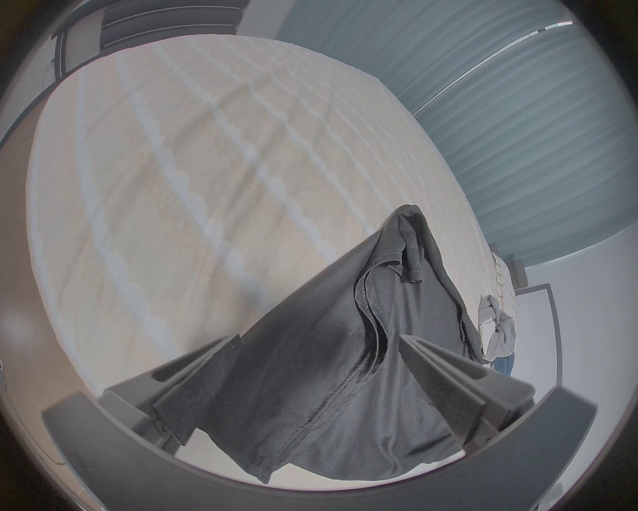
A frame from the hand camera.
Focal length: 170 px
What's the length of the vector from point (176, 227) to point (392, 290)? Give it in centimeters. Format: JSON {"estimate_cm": 22.8}
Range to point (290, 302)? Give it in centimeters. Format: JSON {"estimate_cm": 13.4}
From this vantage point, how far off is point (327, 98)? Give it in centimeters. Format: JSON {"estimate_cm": 27.5}
